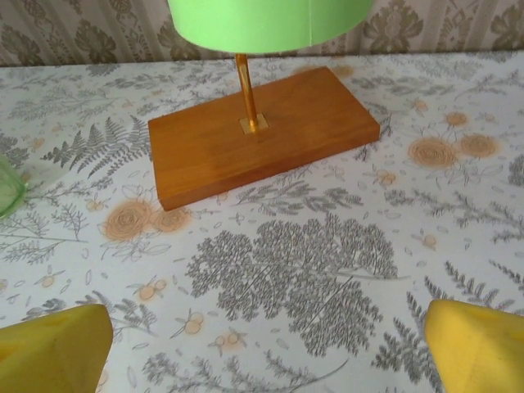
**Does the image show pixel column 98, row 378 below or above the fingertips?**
Below.

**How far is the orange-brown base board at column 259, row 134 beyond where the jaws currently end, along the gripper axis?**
23.6 centimetres forward.

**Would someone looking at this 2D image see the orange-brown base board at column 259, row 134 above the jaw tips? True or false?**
True.

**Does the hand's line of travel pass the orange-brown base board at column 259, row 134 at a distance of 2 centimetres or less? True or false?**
true

